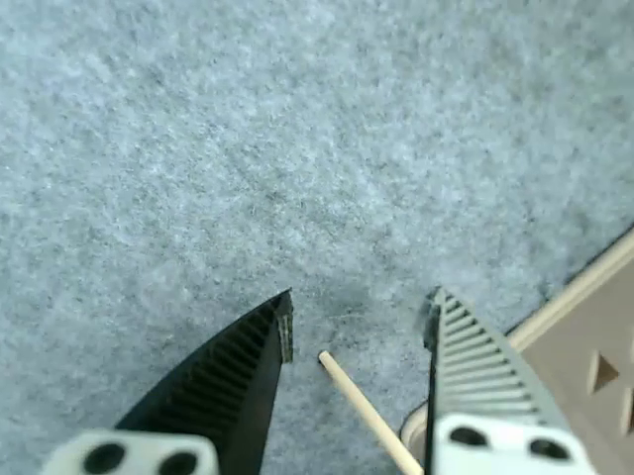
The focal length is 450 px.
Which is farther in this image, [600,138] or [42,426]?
[42,426]

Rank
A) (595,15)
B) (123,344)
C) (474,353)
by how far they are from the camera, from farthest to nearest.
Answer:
1. (123,344)
2. (595,15)
3. (474,353)

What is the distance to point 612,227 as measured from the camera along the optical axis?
0.497ft

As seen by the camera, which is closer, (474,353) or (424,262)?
(474,353)

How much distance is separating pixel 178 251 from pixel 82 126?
0.153 ft

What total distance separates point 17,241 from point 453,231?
0.14 m

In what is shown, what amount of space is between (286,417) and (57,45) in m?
0.15

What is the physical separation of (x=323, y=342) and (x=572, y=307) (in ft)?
0.29

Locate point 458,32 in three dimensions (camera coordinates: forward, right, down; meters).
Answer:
(0.125, 0.039, -0.057)

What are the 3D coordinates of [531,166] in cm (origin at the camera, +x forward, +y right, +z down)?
(14.2, 6.8, -2.2)

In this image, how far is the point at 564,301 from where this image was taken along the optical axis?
0.16 meters

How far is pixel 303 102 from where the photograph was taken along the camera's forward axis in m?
0.13

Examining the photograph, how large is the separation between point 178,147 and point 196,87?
0.061 feet

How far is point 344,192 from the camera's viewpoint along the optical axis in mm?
142

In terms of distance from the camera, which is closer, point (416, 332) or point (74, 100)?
point (74, 100)

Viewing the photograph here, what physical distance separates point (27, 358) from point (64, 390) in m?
0.02

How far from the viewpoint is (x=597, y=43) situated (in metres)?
0.13

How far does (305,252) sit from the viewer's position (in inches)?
5.91

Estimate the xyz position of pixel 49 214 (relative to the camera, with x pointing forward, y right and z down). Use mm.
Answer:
(141, -84, -7)

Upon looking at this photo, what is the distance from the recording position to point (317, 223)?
146 millimetres

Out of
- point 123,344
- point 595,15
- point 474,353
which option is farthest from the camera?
point 123,344

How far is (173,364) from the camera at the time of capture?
166 mm

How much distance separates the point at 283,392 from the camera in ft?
0.57
